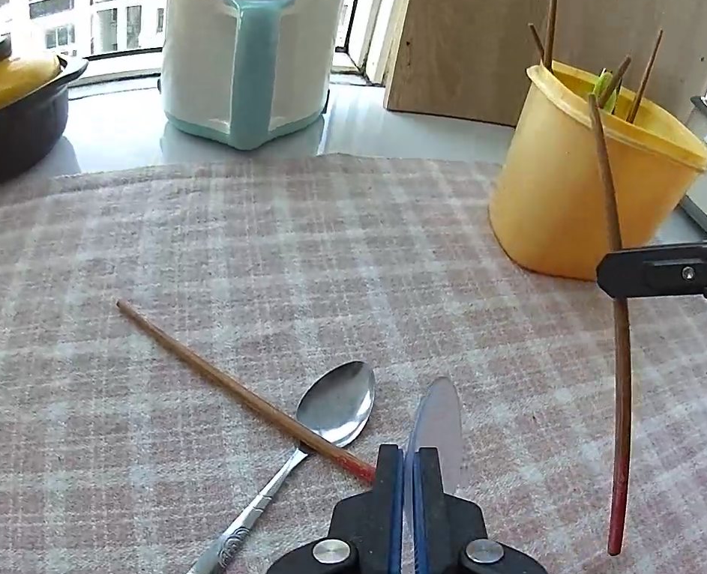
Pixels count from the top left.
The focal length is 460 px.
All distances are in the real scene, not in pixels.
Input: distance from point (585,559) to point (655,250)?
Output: 16.0cm.
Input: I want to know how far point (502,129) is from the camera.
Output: 54.6cm.
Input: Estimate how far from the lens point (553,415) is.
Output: 24.8cm.
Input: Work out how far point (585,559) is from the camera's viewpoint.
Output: 18.5cm.
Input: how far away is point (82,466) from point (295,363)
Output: 12.7cm.
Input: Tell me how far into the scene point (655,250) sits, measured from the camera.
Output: 14.8cm.
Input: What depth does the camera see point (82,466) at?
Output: 18.5cm.
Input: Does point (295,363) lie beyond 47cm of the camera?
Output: No.
